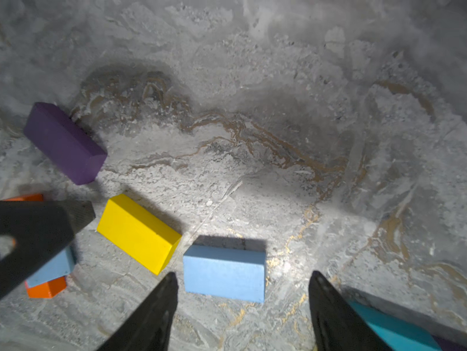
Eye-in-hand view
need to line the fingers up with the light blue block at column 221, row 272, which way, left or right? Pretty sure it's left.
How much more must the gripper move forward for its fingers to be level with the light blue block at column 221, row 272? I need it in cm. Roughly 3.1 cm ahead of the tips.
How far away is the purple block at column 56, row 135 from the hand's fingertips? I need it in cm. Estimated at 17.0 cm.
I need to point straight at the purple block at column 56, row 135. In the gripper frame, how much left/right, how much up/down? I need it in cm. The gripper should go 14.4 cm left and 4.5 cm up.
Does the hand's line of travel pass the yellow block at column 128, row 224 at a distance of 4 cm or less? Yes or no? no
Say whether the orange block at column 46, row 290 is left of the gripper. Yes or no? yes
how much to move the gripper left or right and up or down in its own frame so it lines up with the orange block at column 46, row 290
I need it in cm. In the gripper's own frame, pointing the fingers straight at the orange block at column 46, row 290 calls for a shift of 18.0 cm left and 7.9 cm down.
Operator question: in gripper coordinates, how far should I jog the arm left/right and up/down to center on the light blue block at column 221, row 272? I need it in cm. Shift 1.8 cm left and 3.2 cm down.
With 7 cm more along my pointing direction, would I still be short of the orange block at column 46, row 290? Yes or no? no
